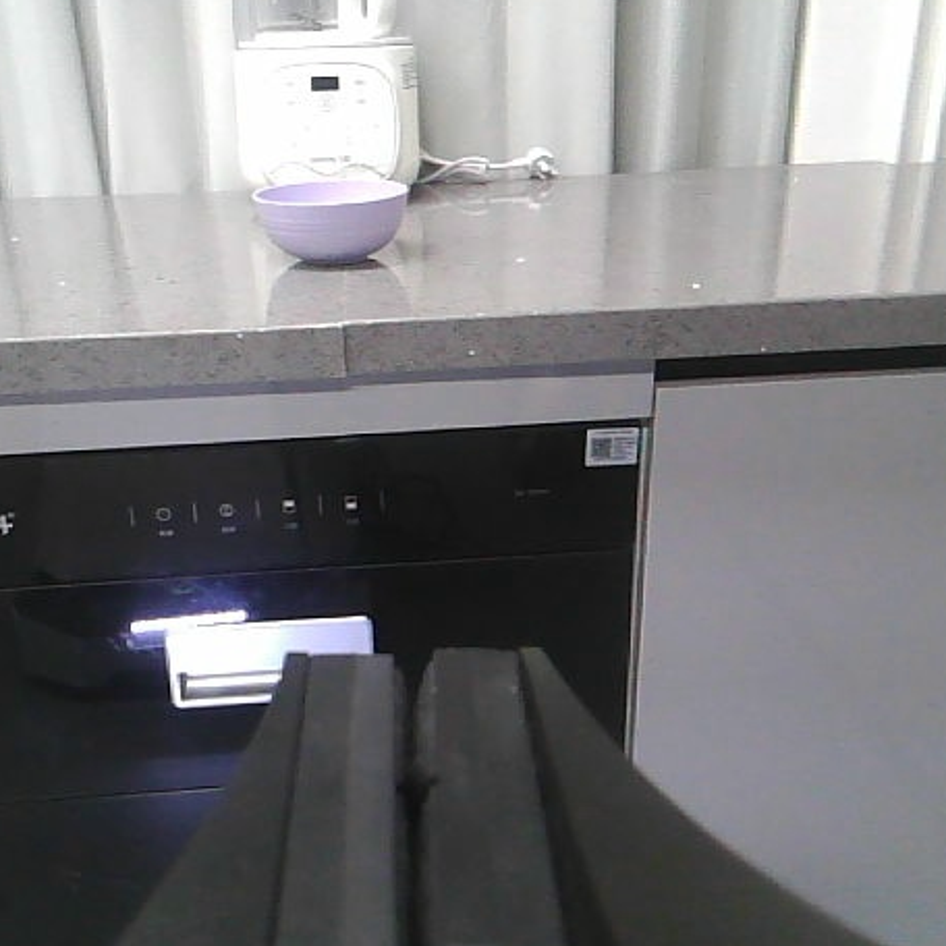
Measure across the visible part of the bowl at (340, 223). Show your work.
Actual size ≈ 11.4 cm
Opposite edges: (262, 223), (399, 223)
Size in pixels = 399 − 262 = 137 px
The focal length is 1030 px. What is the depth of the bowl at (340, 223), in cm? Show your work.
Distance from the camera = focal length × actual size ÷ size in pixels = 1030 × 11.4 ÷ 137 = 85.7 cm
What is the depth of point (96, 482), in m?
0.768
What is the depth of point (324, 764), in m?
0.093
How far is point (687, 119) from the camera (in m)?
1.326
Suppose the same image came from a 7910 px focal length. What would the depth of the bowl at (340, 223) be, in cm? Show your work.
Distance from the camera = focal length × actual size ÷ size in pixels = 7910 × 11.4 ÷ 137 = 658.2 cm
